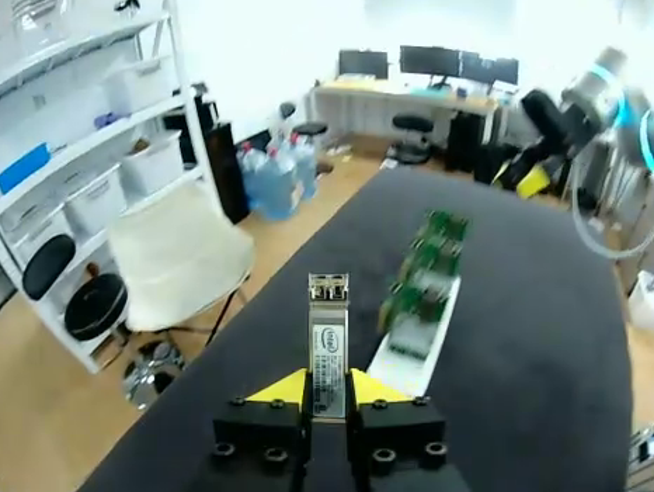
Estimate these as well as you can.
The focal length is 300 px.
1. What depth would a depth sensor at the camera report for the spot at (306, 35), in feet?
8.0 ft.
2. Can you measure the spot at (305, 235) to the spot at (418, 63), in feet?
6.6 ft.
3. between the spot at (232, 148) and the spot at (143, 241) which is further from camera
The spot at (232, 148).
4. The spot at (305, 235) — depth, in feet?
6.3 ft.
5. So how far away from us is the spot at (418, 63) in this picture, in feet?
7.8 ft.
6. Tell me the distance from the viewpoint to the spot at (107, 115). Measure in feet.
3.3 ft.
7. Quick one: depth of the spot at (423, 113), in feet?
9.2 ft.
